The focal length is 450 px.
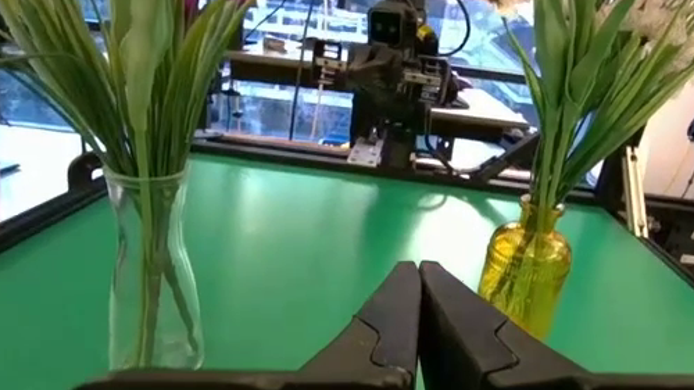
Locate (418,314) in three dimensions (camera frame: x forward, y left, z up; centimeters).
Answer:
(7.7, -1.2, -2.1)

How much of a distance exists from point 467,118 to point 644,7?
2.834 feet

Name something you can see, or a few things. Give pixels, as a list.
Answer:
- clear glass vase (151,275)

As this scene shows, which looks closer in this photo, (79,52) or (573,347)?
(79,52)

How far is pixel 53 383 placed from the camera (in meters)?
0.306

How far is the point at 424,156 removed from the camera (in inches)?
32.50

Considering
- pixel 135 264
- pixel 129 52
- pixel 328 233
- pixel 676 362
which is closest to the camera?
pixel 129 52

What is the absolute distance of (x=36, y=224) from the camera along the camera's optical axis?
49.3 cm

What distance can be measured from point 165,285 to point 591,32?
30.2cm

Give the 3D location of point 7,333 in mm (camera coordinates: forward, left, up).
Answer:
(348, 252, -104)

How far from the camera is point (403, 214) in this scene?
2.094ft

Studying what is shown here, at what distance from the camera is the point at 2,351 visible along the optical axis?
32.9 centimetres

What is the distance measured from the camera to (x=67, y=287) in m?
0.406

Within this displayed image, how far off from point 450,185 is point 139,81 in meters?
0.621

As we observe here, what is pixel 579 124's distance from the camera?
273 millimetres

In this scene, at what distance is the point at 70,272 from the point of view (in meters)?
0.429

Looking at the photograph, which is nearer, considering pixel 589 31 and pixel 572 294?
pixel 589 31

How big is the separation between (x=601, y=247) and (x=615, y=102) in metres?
0.410
